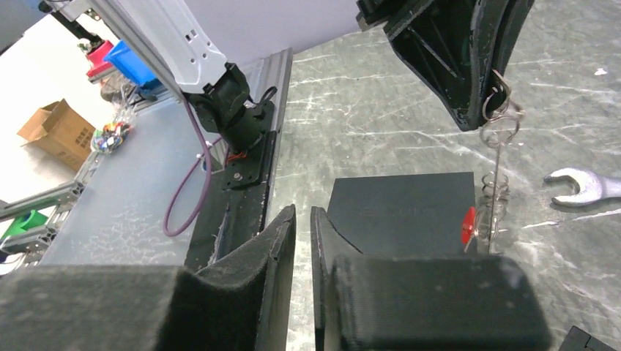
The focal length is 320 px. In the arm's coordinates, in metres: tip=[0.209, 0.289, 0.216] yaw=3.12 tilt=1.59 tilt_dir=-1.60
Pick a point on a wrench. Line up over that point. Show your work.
Wrench: at (600, 188)
Going straight down, the gripper lands at: (394, 332)
Offset right in the image: about 0.210 m
Offset up in the image: about 0.098 m
Image right, in the arm's axes = (cos(yaw), sin(yaw)) = (cos(3.12), sin(3.12)) = (-1.000, 0.022)
Image up, in the arm's axes = (-sin(yaw), cos(yaw)) = (-0.022, -1.000)
Move = offset right * image right + offset up * image up = 0.210 * (-1.000, 0.022) + 0.098 * (-0.022, -1.000) = (-0.212, -0.093) m
Goal = tip + move = (0.209, 0.289) + (-0.212, -0.093) = (-0.003, 0.196) m
Length of the move = sqrt((-0.212)^2 + (-0.093)^2) = 0.232 m
Lined up before the move (within 0.02 m)? 0.232 >= 0.02, so no
